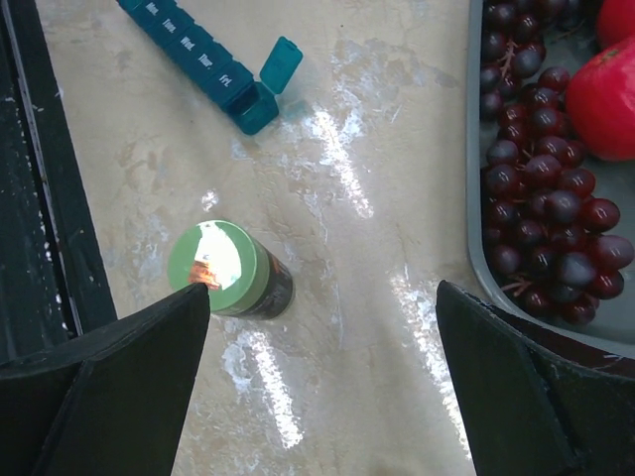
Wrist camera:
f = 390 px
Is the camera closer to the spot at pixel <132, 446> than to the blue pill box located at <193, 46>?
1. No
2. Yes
2.
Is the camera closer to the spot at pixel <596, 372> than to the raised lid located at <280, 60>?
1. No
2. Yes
2.
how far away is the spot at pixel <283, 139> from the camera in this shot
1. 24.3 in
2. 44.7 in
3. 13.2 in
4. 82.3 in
3.
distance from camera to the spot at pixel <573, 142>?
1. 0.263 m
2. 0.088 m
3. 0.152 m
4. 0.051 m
1.
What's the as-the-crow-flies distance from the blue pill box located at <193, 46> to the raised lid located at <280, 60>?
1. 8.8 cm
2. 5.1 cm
1.
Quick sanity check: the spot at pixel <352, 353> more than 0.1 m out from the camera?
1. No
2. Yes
2.
